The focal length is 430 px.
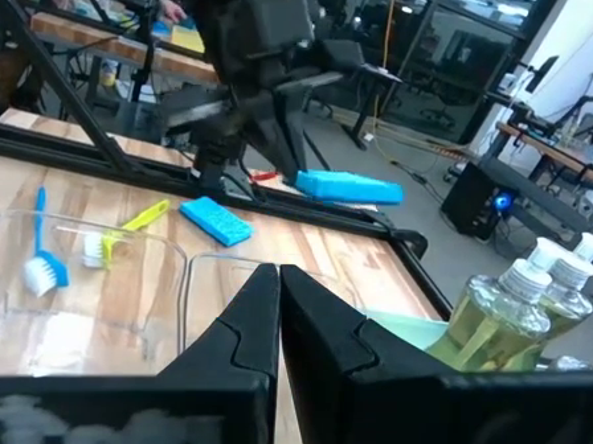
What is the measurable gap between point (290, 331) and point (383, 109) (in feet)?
17.080

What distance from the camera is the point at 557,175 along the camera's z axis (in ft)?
12.880

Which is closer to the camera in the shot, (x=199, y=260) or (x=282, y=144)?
(x=282, y=144)

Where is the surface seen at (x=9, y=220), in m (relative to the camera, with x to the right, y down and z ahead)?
(-0.257, -0.002, 0.359)

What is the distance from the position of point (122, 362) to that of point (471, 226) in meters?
3.814

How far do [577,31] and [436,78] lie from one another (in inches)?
51.95

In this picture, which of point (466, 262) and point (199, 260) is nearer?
point (199, 260)

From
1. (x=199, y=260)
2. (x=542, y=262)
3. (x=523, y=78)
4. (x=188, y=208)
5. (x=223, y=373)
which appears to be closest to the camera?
(x=223, y=373)

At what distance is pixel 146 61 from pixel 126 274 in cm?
129.4

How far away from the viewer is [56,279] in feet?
1.365

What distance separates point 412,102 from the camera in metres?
5.019

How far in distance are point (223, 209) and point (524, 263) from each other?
453 millimetres

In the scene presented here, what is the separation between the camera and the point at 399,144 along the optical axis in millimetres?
5260

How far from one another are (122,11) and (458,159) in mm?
4404

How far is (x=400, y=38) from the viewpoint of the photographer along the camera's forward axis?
4664mm

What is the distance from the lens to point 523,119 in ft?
13.806

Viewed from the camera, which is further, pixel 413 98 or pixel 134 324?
pixel 413 98

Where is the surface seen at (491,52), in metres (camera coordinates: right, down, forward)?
(2.075, -1.826, 4.806)

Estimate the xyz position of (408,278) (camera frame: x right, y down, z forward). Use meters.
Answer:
(0.188, 0.096, 0.761)

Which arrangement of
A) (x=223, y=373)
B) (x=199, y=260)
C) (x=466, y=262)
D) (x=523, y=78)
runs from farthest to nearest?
(x=523, y=78), (x=466, y=262), (x=199, y=260), (x=223, y=373)

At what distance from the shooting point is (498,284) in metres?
0.346

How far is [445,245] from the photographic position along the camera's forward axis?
139.06 inches

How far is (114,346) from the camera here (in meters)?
0.401
